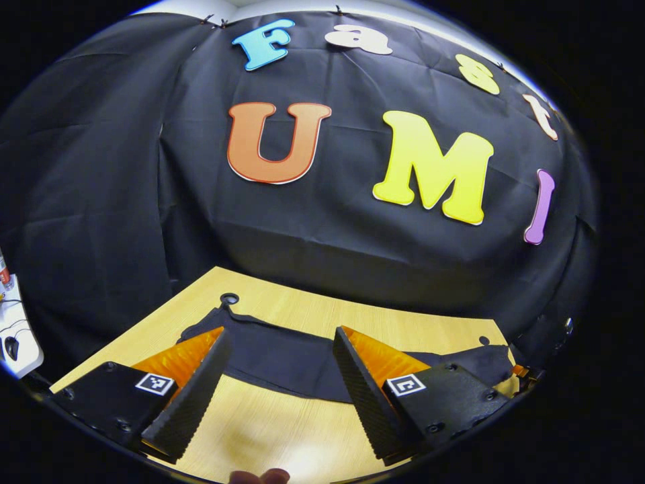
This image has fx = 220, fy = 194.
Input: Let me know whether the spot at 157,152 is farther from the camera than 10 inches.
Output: Yes
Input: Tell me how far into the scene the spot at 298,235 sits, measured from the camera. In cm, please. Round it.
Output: It's 62 centimetres away.
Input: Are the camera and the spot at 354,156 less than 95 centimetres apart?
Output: Yes
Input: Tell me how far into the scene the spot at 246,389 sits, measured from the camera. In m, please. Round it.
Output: Maybe 0.29 metres.
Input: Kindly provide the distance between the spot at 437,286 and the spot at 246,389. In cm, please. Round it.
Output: Estimated: 63 centimetres.
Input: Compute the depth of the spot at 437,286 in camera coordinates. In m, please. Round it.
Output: Roughly 0.62 metres from the viewpoint.
